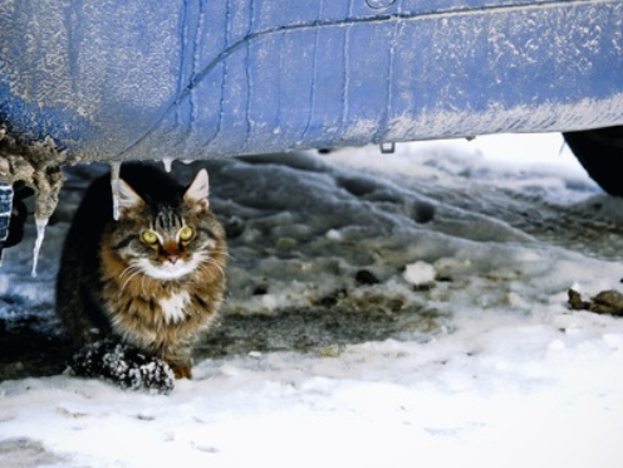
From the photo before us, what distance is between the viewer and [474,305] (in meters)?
3.66

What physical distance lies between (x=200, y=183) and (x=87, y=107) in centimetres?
105

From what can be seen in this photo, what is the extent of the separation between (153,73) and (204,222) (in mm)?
1083

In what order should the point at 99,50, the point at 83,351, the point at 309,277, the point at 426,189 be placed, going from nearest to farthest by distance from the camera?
1. the point at 99,50
2. the point at 83,351
3. the point at 309,277
4. the point at 426,189

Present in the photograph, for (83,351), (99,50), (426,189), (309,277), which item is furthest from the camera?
(426,189)

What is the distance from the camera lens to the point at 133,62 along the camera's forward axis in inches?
95.0

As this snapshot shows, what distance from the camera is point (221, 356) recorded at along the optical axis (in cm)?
335

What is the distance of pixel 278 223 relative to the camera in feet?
14.5

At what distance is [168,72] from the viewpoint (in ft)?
8.01

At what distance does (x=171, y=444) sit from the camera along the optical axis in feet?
8.76

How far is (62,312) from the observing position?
351cm

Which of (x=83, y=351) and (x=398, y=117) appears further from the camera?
(x=83, y=351)

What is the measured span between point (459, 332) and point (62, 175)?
1384 millimetres

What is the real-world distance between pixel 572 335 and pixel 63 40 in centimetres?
171

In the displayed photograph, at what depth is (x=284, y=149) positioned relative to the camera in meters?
2.72

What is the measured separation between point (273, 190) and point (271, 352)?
1.49 meters

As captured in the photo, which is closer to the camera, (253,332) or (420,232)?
(253,332)

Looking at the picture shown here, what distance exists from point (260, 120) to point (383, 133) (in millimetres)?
321

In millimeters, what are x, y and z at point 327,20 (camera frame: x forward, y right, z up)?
(2510, 34, 460)

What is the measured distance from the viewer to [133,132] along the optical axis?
8.20 feet

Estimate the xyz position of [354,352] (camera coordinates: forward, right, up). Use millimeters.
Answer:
(3321, 124, -339)

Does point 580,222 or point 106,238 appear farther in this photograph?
point 580,222

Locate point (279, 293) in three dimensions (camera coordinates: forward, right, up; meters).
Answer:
(3.80, -0.10, -0.20)
